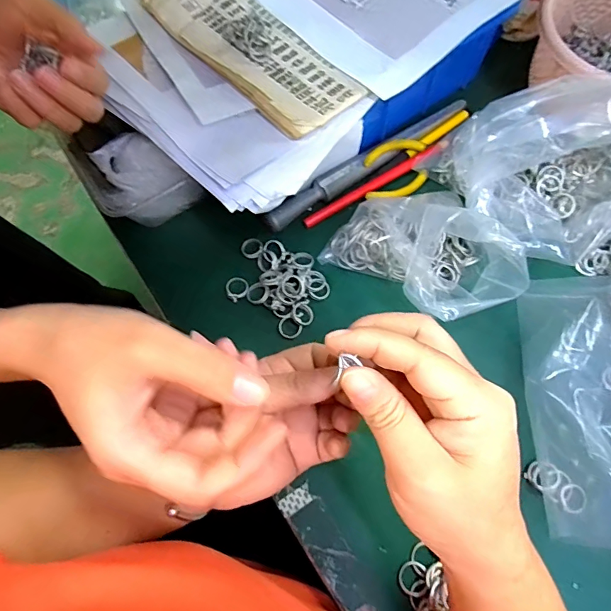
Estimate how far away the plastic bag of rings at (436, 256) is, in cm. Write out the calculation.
Endpoints: (355, 211), (523, 293)
Actual size ≈ 16.0 cm
Size in pixels = √((523 - 355)² + (293 - 211)²) = 187 px
Focal length ≈ 430 px
Distance = focal length × actual size / size in pixels = 430 × 16.0 / 187 = 36.8 cm
